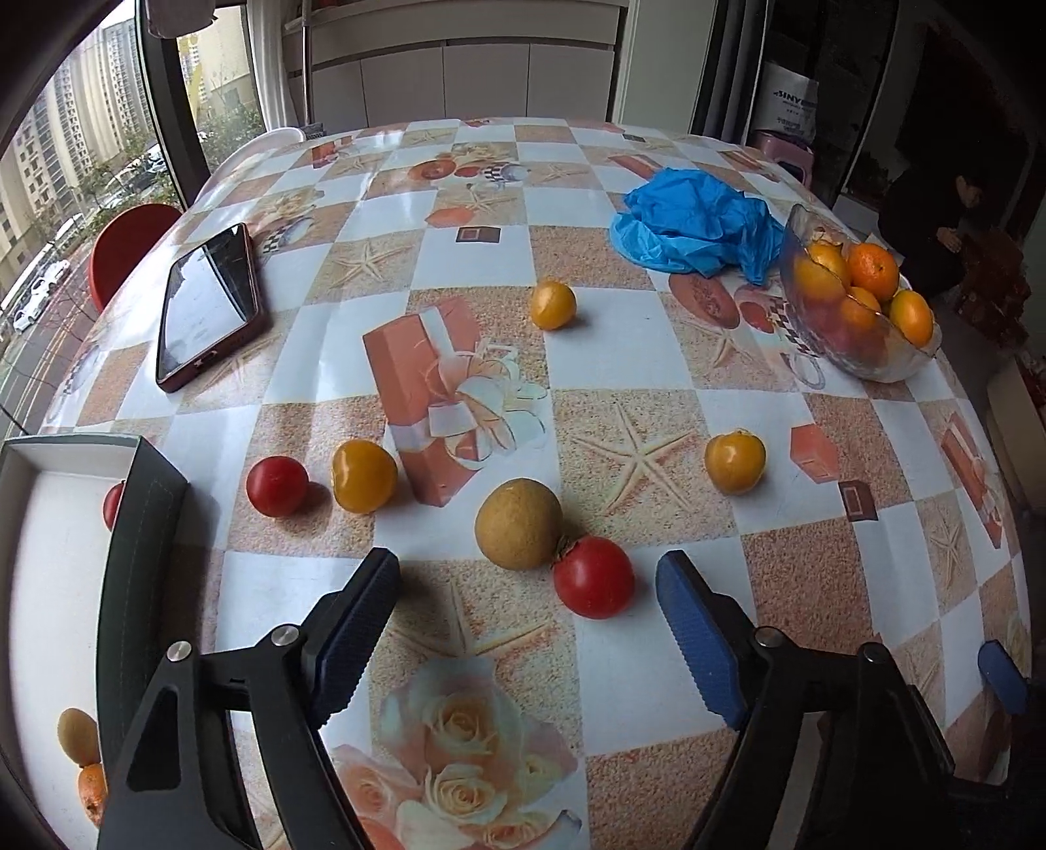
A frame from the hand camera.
(1) Which direction, left or right from the camera's perspective, does the red tomato at [593, 579] travel if someone pushes it directly away from the yellow fruit at [361, 467]?
Solution: right
(2) If you nudge a selection box from the brown round fruit at [521, 518] to the yellow fruit at [361, 467] on this image using arrow keys, do you press right or left?
Solution: left
(3) If a sheet were pulled sideways across the picture so it covered the brown round fruit at [521, 518] before the phone at [212, 299], which side would it come from, right or left?
Solution: right
(4) To push the red tomato at [593, 579] toward the phone at [212, 299], should I put my hand on the left or right side of the red tomato at [593, 579], as seen from the camera?
Solution: right
